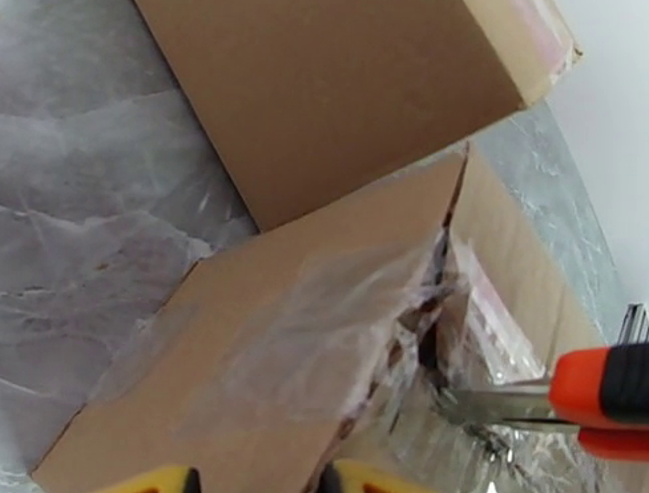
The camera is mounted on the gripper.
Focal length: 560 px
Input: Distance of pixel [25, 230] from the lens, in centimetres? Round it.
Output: The depth is 22 centimetres.
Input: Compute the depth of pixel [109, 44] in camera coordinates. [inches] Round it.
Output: That's 10 inches.
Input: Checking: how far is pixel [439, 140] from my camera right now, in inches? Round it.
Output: Depth: 8 inches.
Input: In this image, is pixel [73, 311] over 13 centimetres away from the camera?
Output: Yes.
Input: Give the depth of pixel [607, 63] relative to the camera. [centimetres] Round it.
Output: I'd estimate 64 centimetres.
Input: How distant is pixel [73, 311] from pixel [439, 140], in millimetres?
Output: They're about 167 millimetres apart.
